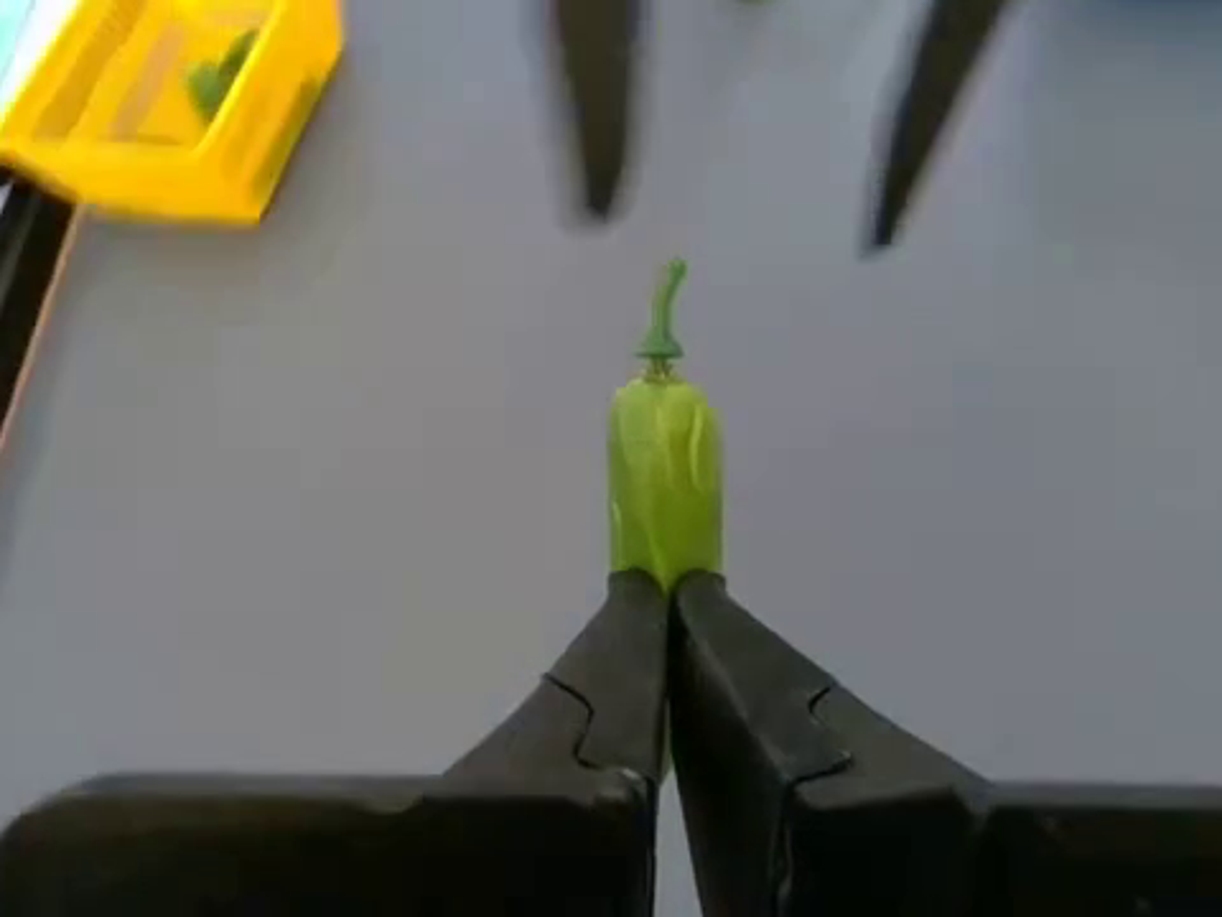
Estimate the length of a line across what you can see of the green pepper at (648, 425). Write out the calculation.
Physical span: about 1.5 cm
Edges: (609, 425), (719, 425)
Apparent span = 719 - 609 = 110 px
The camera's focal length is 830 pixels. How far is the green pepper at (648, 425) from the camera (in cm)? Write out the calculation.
Depth = focal length * physical span / apparent span = 830 * 1.5 / 110 = 11.3 cm
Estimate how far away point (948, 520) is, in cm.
27.5
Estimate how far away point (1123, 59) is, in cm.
34.7
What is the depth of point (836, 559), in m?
0.275
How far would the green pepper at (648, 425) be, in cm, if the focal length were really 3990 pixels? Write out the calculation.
Depth = focal length * physical span / apparent span = 3990 * 1.5 / 110 = 54.4 cm
